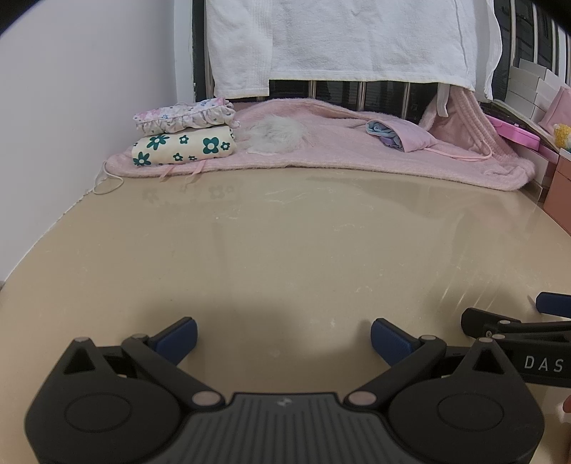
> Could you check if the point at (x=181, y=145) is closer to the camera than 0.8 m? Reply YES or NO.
YES
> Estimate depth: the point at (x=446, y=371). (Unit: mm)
about 79 mm
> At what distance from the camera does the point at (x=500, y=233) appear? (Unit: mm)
about 267 mm
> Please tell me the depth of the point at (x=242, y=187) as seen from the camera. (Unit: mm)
about 329 mm
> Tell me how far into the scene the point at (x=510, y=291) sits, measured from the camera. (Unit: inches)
about 7.3 in
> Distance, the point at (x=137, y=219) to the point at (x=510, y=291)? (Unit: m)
about 0.405 m
